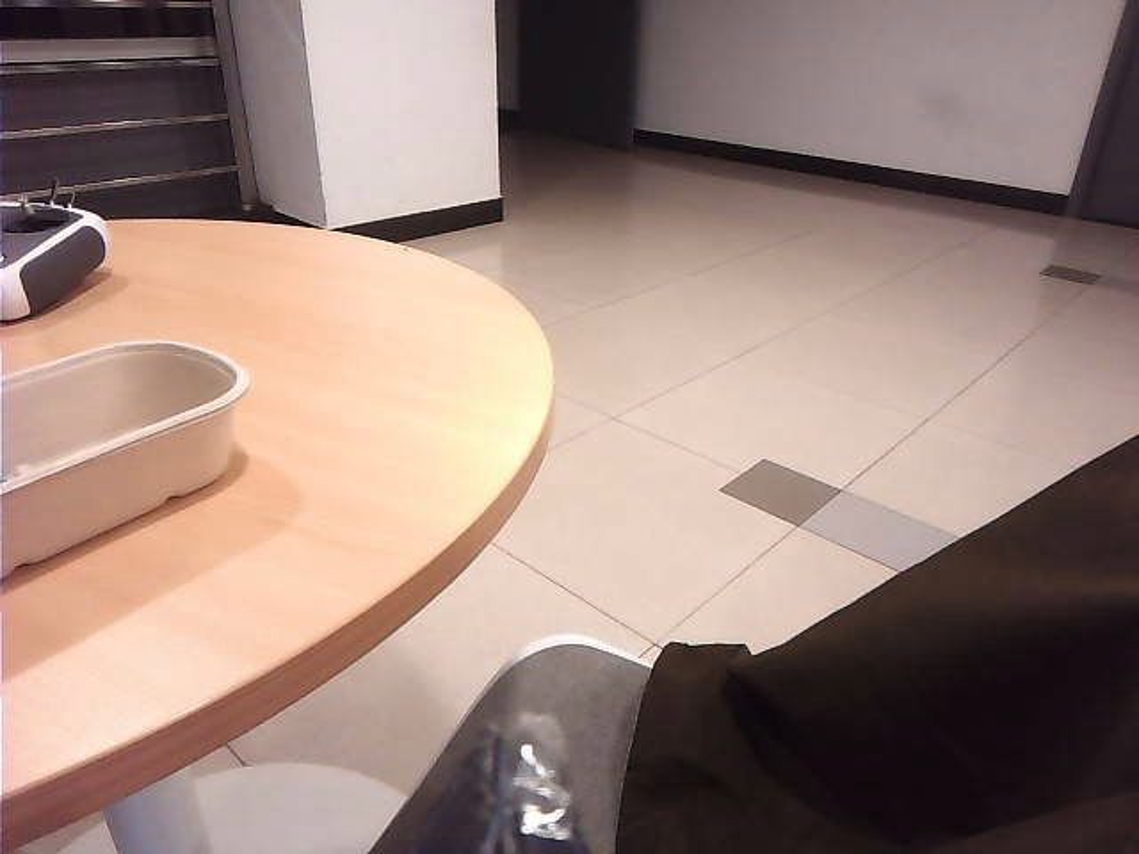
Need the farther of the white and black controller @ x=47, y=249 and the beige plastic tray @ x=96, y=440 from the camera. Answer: The white and black controller.
